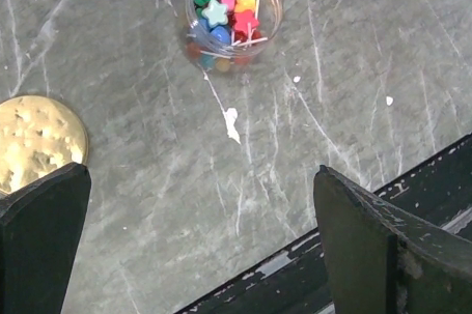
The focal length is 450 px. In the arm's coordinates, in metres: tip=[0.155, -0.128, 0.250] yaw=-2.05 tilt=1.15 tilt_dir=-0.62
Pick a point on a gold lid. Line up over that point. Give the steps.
Gold lid: at (30, 140)
Where the gripper would land: (125, 206)
Offset right in the picture ≈ -0.077 m
Offset up in the picture ≈ 0.049 m
Picture right, in the arm's axes = (cos(yaw), sin(yaw)) = (cos(-2.05), sin(-2.05)) = (-0.461, -0.887)
Picture up, in the arm's axes = (-sin(yaw), cos(yaw)) = (0.887, -0.461)
Move = offset right * picture right + offset up * picture up = -0.077 * (-0.461, -0.887) + 0.049 * (0.887, -0.461) = (0.079, 0.046) m
Goal = tip + move = (0.155, -0.128) + (0.079, 0.046) = (0.234, -0.082) m
Length of the move = sqrt(0.079^2 + 0.046^2) = 0.091 m
Lined up before the move (within 0.02 m)? 0.091 >= 0.02, so no
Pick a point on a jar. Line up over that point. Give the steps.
Jar: at (220, 54)
Where the gripper would land: (125, 206)
Offset right in the picture ≈ 0.071 m
Offset up in the picture ≈ 0.132 m
Picture right, in the arm's axes = (cos(yaw), sin(yaw)) = (cos(-2.05), sin(-2.05)) = (-0.461, -0.887)
Picture up, in the arm's axes = (-sin(yaw), cos(yaw)) = (0.887, -0.461)
Move = offset right * picture right + offset up * picture up = 0.071 * (-0.461, -0.887) + 0.132 * (0.887, -0.461) = (0.084, -0.124) m
Goal = tip + move = (0.155, -0.128) + (0.084, -0.124) = (0.239, -0.252) m
Length of the move = sqrt(0.084^2 + (-0.124)^2) = 0.150 m
Lined up before the move (within 0.02 m)? 0.150 >= 0.02, so no
